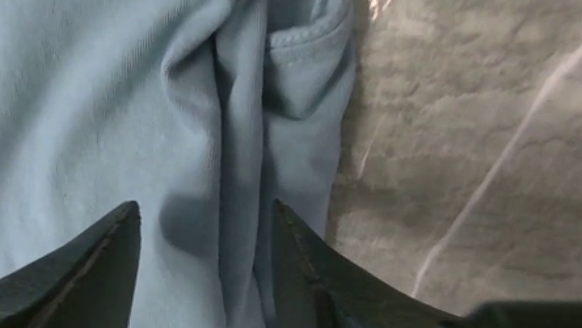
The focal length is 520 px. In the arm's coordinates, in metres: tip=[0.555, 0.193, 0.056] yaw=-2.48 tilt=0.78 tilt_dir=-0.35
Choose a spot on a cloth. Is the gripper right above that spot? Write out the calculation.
Cloth: pixel (134, 43)
Going straight down, the gripper lands at: (207, 211)
Offset right in the image ≈ -0.022 m
Offset up in the image ≈ 0.048 m
Image right, in the arm's axes = (cos(yaw), sin(yaw)) = (cos(-2.48), sin(-2.48)) = (-0.789, -0.614)
Image up, in the arm's axes = (-sin(yaw), cos(yaw)) = (0.614, -0.789)
Move = offset right · image right + offset up · image up = -0.022 · (-0.789, -0.614) + 0.048 · (0.614, -0.789) = (0.047, -0.024) m
New position = tip + move = (0.555, 0.193) + (0.047, -0.024) = (0.602, 0.169) m
Length of the move = √(0.047² + (-0.024)²) = 0.053 m
Lined up (within 0.02 m)? 0.053 ≥ 0.02, so no
